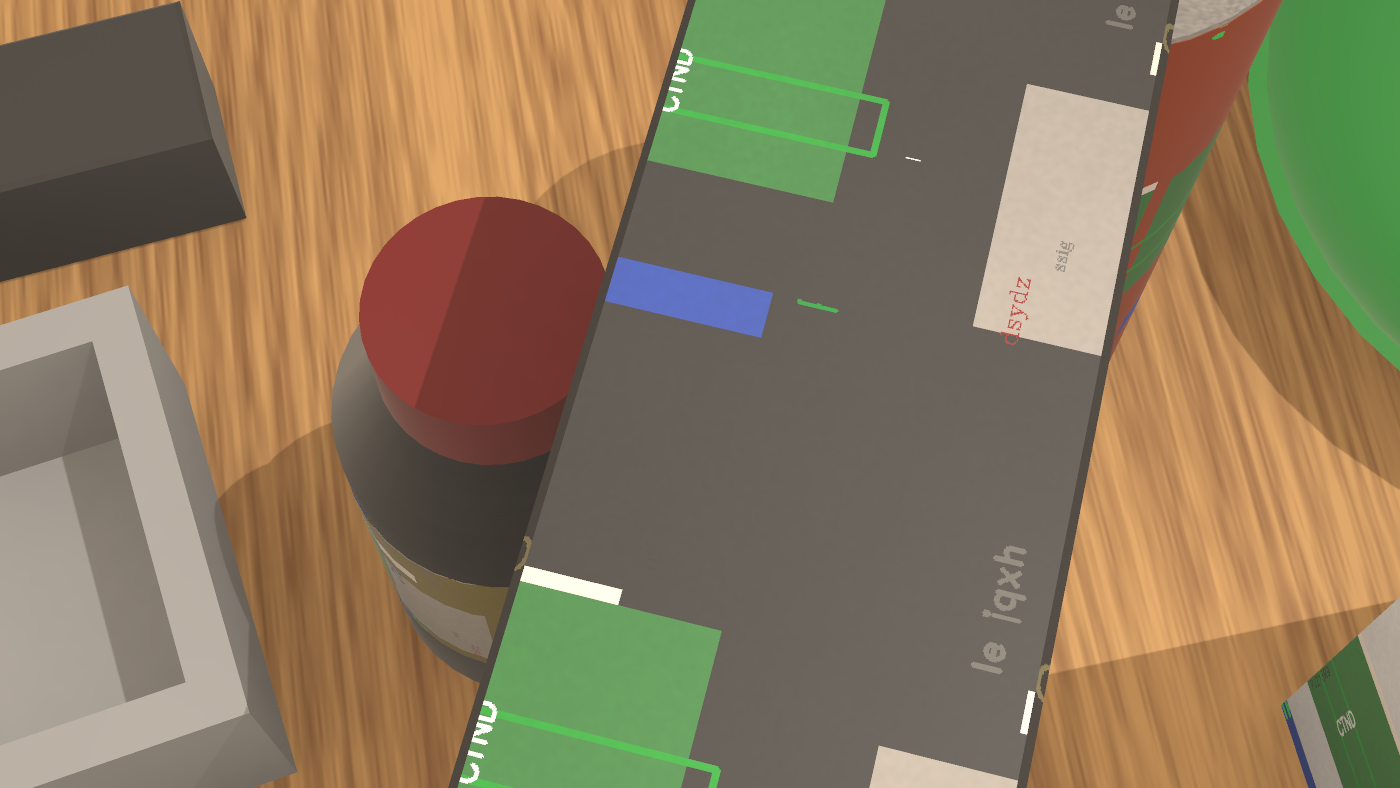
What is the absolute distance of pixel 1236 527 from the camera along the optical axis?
0.331 metres

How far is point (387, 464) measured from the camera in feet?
0.841

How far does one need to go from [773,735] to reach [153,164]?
0.685 ft

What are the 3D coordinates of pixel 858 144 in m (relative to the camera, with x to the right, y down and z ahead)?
(0.013, -0.021, 0.170)

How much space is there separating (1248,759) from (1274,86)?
0.361 ft

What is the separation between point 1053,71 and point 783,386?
0.122 ft

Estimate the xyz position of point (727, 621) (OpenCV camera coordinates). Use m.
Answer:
(0.002, 0.017, 0.154)

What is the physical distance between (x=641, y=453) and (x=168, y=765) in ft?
0.507

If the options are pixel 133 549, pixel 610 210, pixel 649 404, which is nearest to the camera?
pixel 649 404

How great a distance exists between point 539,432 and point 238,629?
8.0 cm

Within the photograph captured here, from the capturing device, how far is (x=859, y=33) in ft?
0.572

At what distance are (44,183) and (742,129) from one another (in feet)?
0.612

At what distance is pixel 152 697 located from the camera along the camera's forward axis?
28.0 centimetres

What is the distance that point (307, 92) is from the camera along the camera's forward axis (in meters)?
0.361

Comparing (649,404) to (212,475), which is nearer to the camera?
(649,404)

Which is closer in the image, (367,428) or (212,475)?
(367,428)

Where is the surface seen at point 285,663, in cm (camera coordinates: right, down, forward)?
(-6.5, 4.2, 32.1)

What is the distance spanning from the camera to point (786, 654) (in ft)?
0.502

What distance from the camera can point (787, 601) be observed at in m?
0.155

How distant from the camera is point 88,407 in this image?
319 mm

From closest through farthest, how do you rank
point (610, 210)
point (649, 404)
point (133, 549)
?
point (649, 404), point (133, 549), point (610, 210)

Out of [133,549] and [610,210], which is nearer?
[133,549]

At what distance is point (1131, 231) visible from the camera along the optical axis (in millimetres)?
168
